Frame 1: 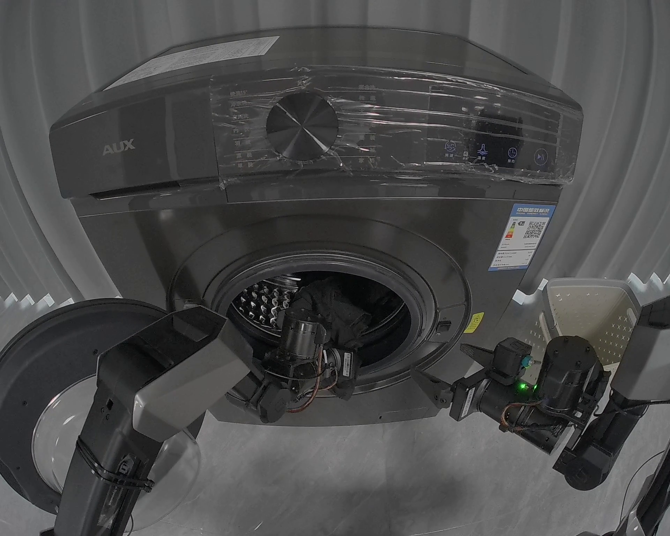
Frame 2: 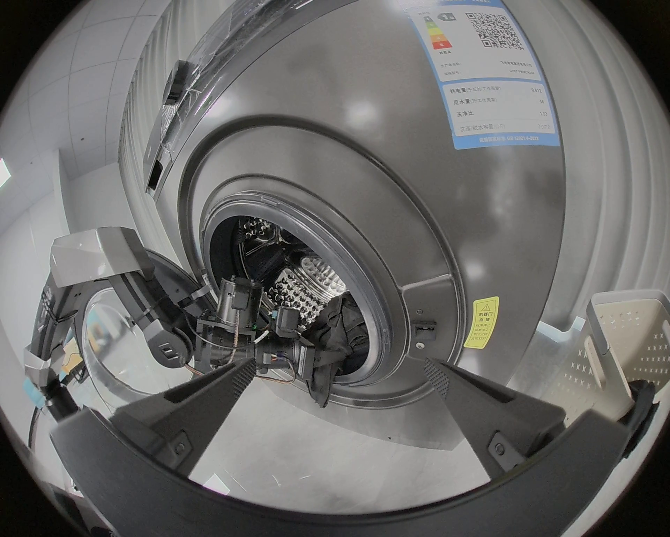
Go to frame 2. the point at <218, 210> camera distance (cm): 18.2
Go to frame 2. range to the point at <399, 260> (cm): 12.7
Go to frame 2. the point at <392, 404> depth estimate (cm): 23.6
